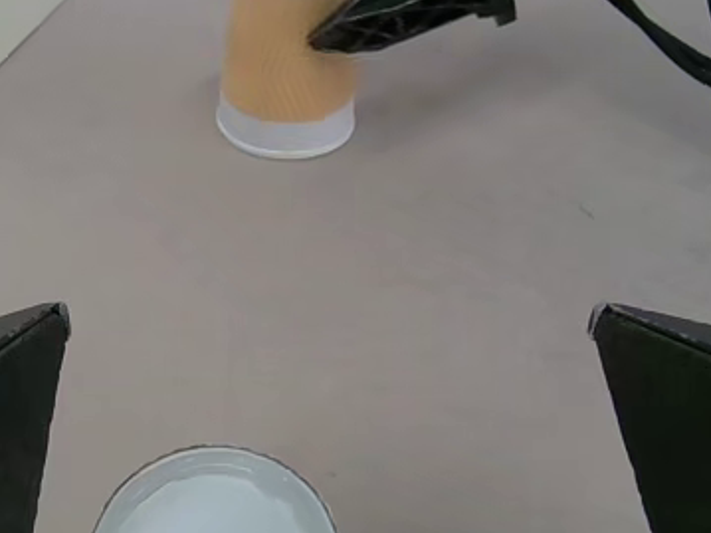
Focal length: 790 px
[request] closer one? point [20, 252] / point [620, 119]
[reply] Point [20, 252]
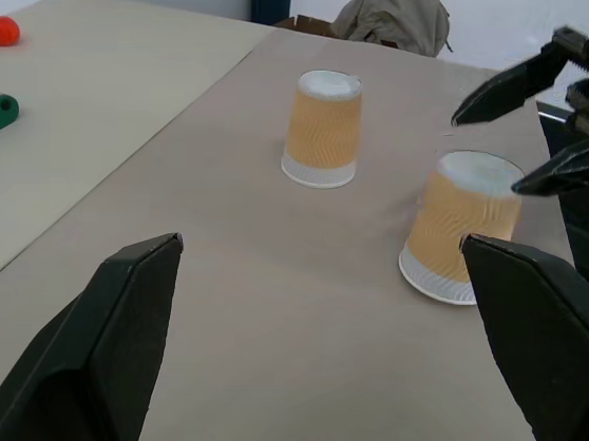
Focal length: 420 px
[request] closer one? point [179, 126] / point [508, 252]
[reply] Point [508, 252]
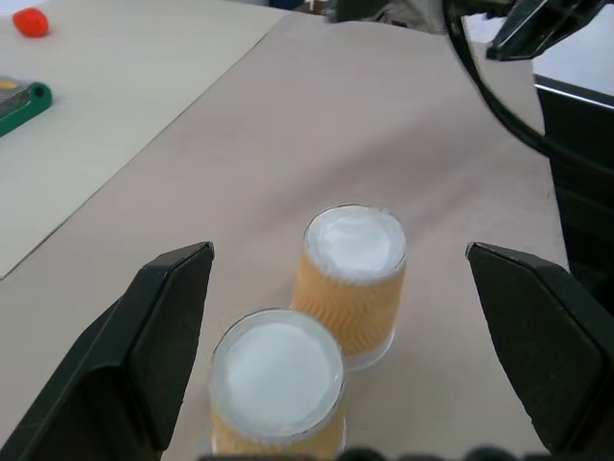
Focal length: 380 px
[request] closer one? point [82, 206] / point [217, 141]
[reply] Point [82, 206]
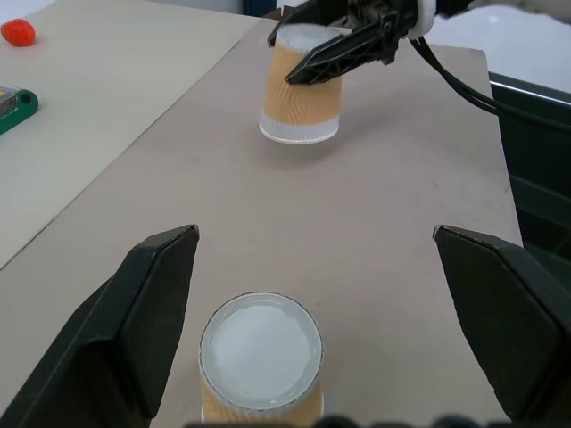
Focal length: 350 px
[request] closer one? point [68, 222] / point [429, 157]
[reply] Point [68, 222]
